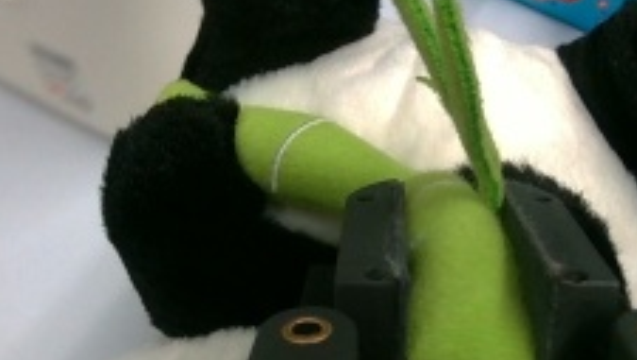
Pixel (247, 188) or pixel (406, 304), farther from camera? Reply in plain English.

It would be pixel (247, 188).

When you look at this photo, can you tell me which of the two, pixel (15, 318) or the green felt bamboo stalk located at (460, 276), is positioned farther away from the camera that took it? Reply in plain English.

It's pixel (15, 318).

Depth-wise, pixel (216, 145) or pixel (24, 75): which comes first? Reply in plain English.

Going with pixel (216, 145).

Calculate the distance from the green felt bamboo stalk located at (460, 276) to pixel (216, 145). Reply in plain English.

Best guess: 67 mm.

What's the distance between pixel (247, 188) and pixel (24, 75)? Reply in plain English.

Just about 216 mm.

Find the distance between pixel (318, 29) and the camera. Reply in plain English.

About 168 mm.

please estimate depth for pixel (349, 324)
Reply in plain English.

About 72 mm from the camera.

